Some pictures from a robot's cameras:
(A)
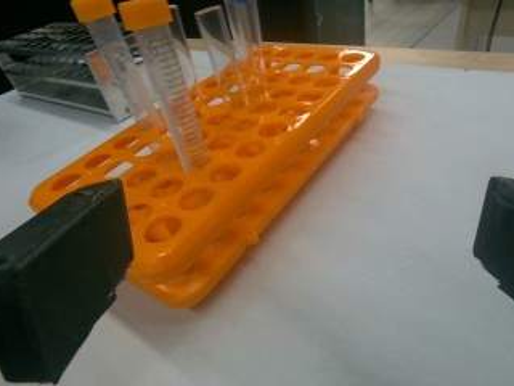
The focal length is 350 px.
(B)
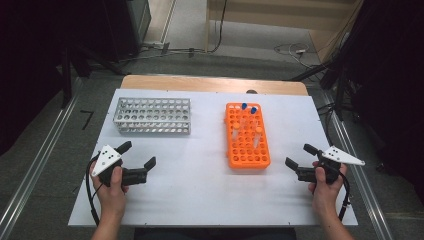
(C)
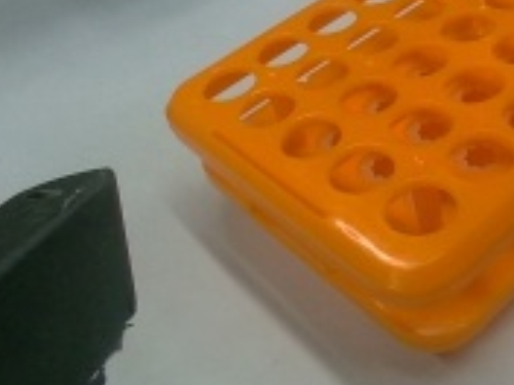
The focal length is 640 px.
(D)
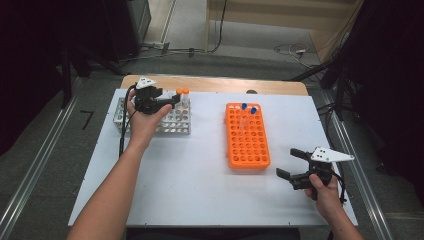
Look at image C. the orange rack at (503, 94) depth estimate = 17.1 centimetres
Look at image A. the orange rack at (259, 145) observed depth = 20.4 centimetres
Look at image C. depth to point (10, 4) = 44.7 centimetres
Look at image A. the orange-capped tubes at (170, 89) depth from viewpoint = 17.3 centimetres
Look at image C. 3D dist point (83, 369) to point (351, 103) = 13.3 centimetres
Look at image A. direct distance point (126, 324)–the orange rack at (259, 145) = 12.0 centimetres
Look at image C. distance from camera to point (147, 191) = 27.1 centimetres
